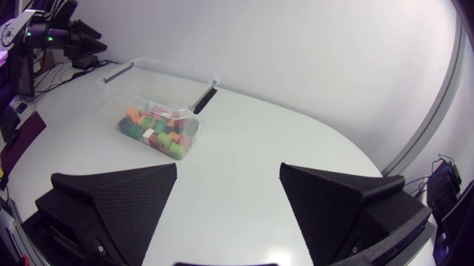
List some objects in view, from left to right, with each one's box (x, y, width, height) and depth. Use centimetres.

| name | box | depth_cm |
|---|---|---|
| clear plastic box | [99, 58, 121, 102] | 27.6 |
| colorful toy block | [118, 117, 15, 17] | 39.0 |
| colorful toy block | [125, 108, 15, 13] | 33.8 |
| colorful toy block | [129, 125, 13, 15] | 39.4 |
| colorful toy block | [140, 116, 15, 13] | 33.6 |
| colorful toy block | [142, 129, 12, 17] | 36.7 |
| colorful toy block | [148, 134, 11, 15] | 38.6 |
| colorful toy block | [154, 120, 13, 14] | 32.9 |
| colorful toy block | [157, 132, 16, 17] | 36.5 |
| colorful toy block | [170, 143, 16, 17] | 37.9 |
| colorful toy block | [174, 119, 11, 15] | 30.8 |
| colorful toy block | [179, 135, 13, 16] | 37.7 |
| colorful toy block | [184, 119, 15, 18] | 37.7 |

